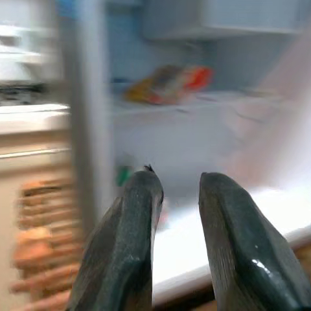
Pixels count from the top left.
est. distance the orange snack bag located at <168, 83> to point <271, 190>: 32.6 centimetres
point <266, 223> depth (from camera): 6.6 centimetres
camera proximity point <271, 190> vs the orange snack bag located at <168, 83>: the orange snack bag located at <168, 83>
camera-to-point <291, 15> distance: 43.3 centimetres
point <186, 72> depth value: 39.7 centimetres
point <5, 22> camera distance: 84.3 centimetres
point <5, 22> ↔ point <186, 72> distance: 75.2 centimetres
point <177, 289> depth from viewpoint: 34.0 centimetres
